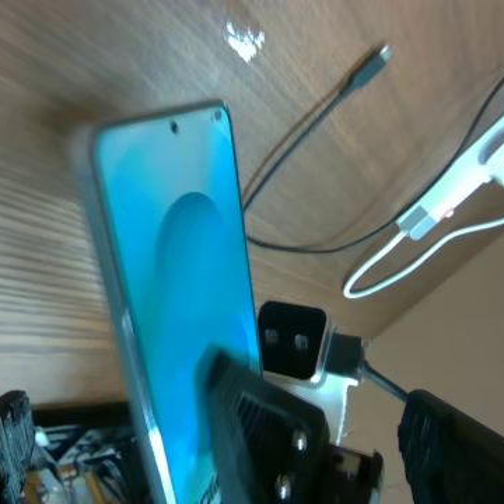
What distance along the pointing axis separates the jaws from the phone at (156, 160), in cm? 5.0 cm
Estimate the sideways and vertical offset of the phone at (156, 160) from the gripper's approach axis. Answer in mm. left: 17 mm, up: 41 mm
